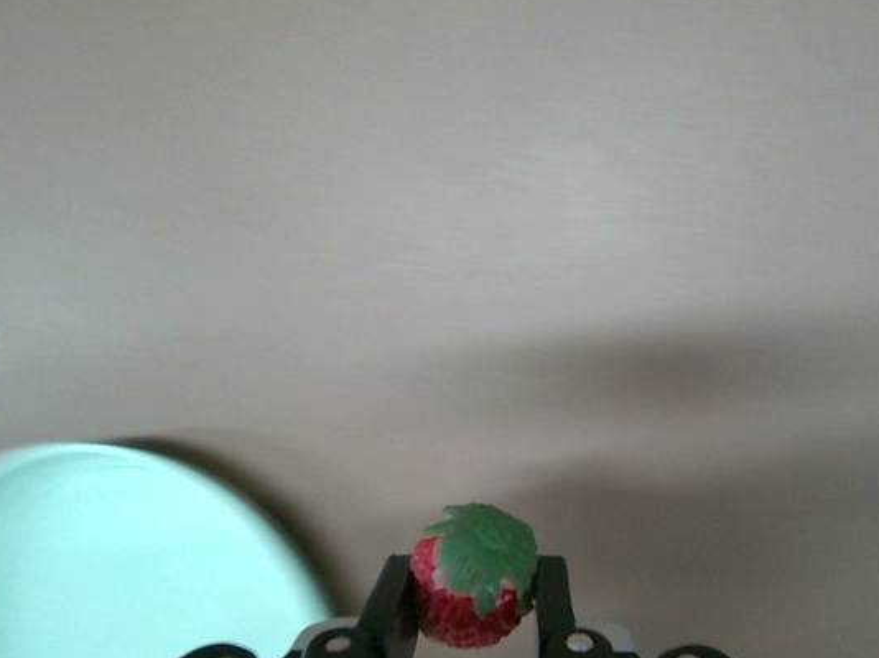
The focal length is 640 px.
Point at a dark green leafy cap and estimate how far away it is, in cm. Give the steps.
Pixel: (488, 546)
Edge pixels: (476, 504), (489, 612)
Apparent span = √((489 - 476)² + (612 - 504)²) = 109 px
Real span ≈ 2.6 cm
Distance = focal length · real span / apparent span = 640 · 2.6 / 109 = 15.3 cm
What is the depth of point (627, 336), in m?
0.235
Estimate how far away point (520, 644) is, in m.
0.254
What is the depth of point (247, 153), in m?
0.248
